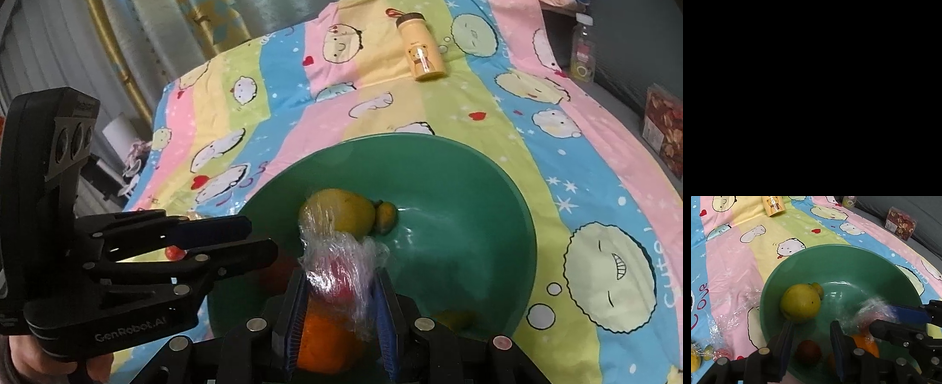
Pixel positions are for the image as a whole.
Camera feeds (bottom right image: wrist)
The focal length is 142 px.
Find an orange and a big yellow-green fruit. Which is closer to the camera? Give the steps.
Orange: pixel (866, 342), depth ≈ 13.7 cm
Big yellow-green fruit: pixel (800, 303), depth ≈ 17.7 cm
Compare the depths: 13.7 < 17.7
Closer: orange
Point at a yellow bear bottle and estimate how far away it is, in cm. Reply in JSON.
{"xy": [771, 199], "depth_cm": 39.0}
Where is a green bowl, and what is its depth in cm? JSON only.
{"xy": [859, 267], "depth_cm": 22.9}
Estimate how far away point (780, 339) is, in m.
0.092
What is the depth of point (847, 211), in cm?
55.7
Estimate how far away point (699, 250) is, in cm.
31.9
